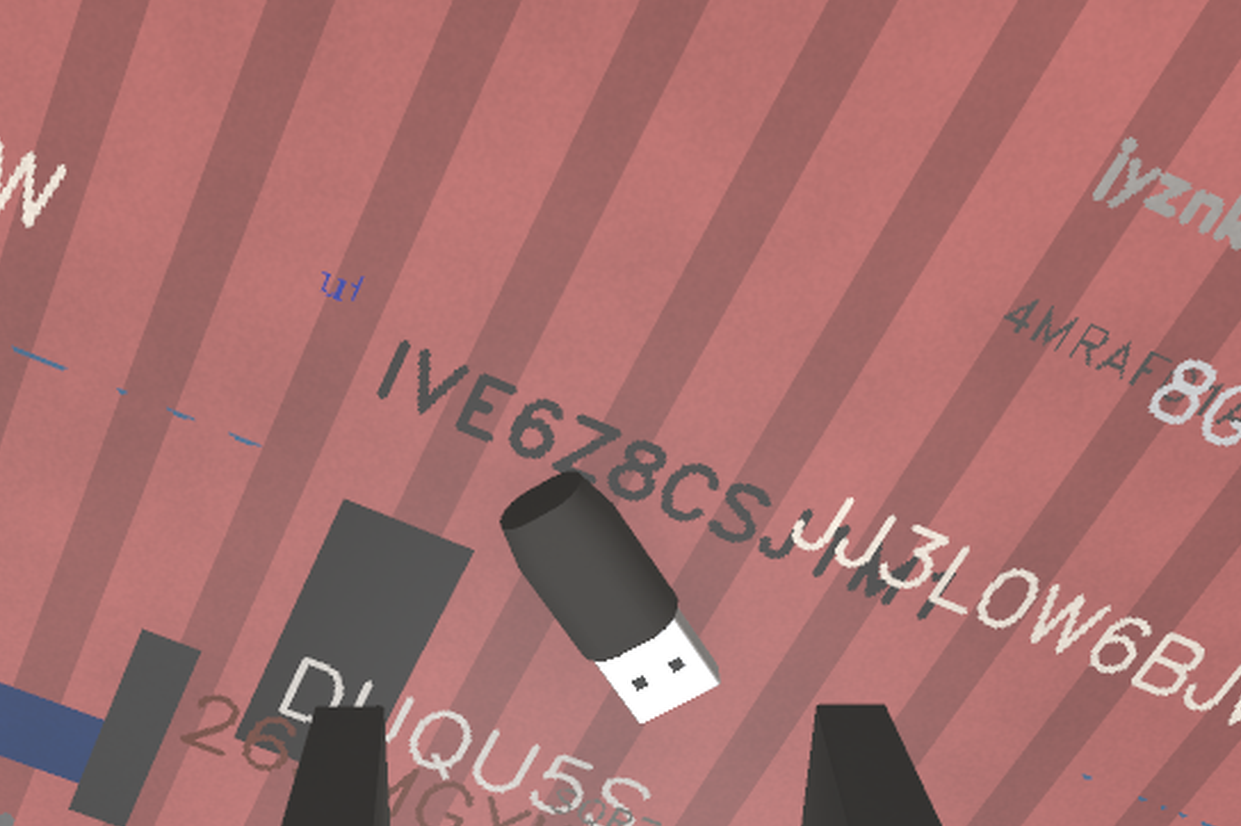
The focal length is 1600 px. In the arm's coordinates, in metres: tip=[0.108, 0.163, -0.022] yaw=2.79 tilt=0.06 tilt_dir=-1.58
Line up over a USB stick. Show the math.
USB stick: pixel (607, 594)
Going straight down, the gripper lands at: (587, 604)
Offset right in the picture ≈ 0.003 m
Offset up in the picture ≈ 0.001 m
Picture right, in the arm's axes = (cos(yaw), sin(yaw)) = (cos(2.79), sin(2.79)) = (-0.939, 0.344)
Picture up, in the arm's axes = (-sin(yaw), cos(yaw)) = (-0.344, -0.939)
Move = offset right · picture right + offset up · picture up = 0.003 · (-0.939, 0.344) + 0.001 · (-0.344, -0.939) = (-0.003, 0.000) m
Goal = tip + move = (0.108, 0.163) + (-0.003, 0.000) = (0.105, 0.163) m
Distance to move = √((-0.003)² + 0.000²) = 0.003 m
Lined up to begin with (within 0.02 m)? 0.003 < 0.02, so yes
